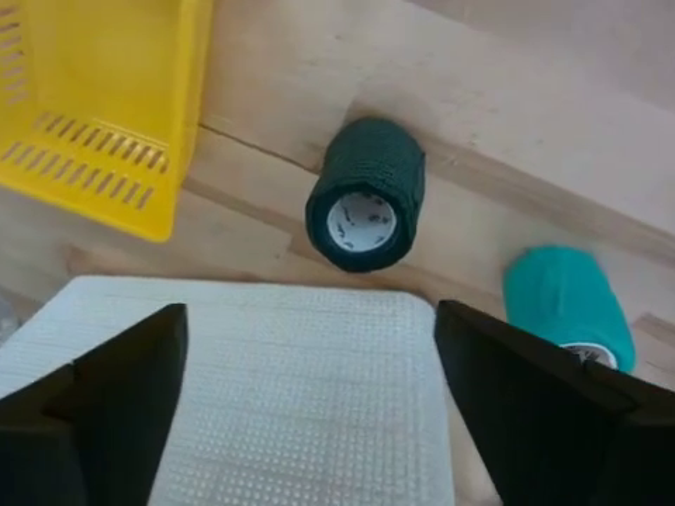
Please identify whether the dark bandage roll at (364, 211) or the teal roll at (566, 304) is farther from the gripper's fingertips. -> The teal roll.
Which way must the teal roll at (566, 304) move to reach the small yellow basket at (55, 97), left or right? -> Left.
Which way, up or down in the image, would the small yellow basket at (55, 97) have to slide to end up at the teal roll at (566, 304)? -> Down.
